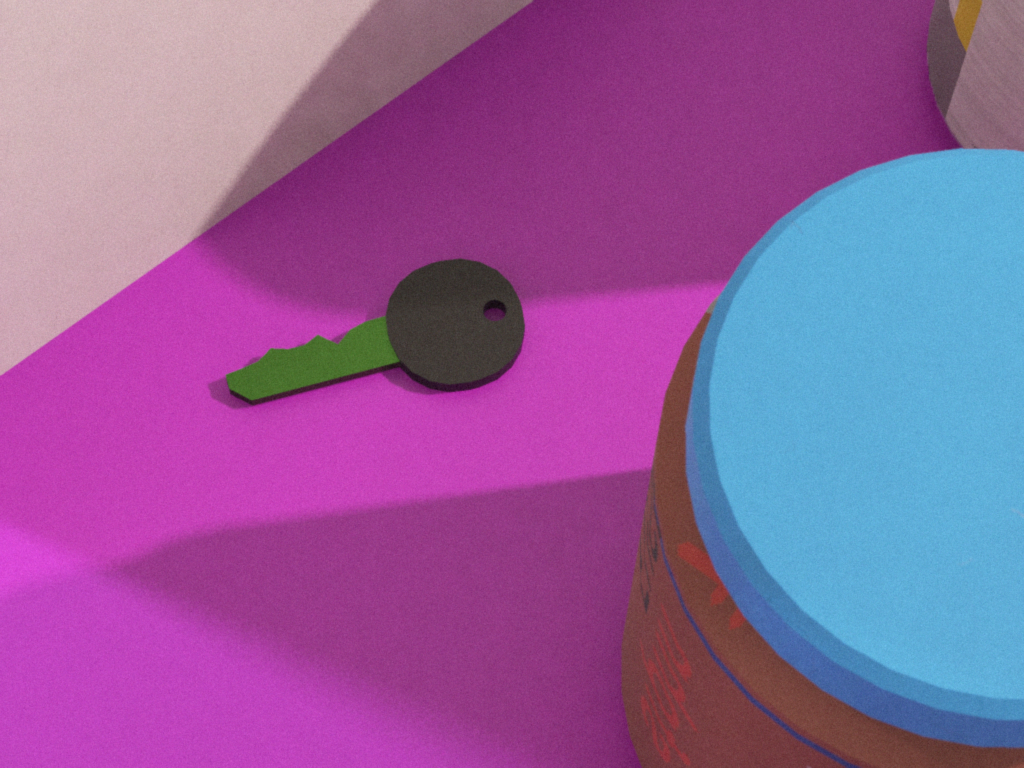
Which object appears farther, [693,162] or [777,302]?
[693,162]

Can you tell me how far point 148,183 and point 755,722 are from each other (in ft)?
0.482

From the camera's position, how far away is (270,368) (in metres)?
0.468

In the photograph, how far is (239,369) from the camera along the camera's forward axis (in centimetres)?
46.8

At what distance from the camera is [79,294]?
46.7 cm

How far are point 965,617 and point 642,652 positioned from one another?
76mm

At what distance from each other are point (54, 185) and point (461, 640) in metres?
0.097

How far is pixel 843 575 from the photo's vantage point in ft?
1.128

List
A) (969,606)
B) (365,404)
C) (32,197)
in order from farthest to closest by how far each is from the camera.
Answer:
(365,404), (32,197), (969,606)

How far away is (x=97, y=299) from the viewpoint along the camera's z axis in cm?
47.3

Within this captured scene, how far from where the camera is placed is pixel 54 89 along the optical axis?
0.412 m

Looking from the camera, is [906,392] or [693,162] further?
[693,162]

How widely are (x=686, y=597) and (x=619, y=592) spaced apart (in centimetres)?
9.3

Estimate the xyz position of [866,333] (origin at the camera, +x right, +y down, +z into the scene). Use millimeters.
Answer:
(45, -6, 358)

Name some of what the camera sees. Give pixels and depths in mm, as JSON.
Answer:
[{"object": "key", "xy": [408, 338], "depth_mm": 471}]

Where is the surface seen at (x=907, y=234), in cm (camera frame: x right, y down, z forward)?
(5.1, -1.9, 36.4)

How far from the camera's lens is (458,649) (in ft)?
1.482

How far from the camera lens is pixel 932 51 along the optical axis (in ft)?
1.603
